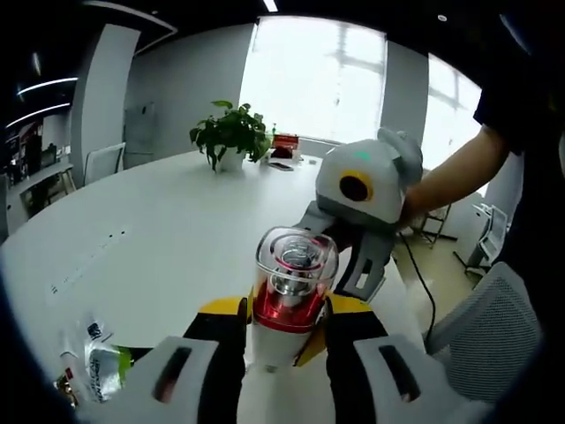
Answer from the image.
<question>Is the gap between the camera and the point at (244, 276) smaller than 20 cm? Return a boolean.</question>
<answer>False</answer>
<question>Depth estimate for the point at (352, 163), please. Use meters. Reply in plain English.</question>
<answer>From the viewpoint of this photo, the point at (352, 163) is 0.120 m away.</answer>
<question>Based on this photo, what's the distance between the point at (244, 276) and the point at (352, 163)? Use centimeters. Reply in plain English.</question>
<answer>As the crow flies, the point at (244, 276) to the point at (352, 163) is 23.7 cm.</answer>
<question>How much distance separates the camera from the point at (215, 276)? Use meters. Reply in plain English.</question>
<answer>The camera sees the point at (215, 276) at a depth of 0.266 m.</answer>
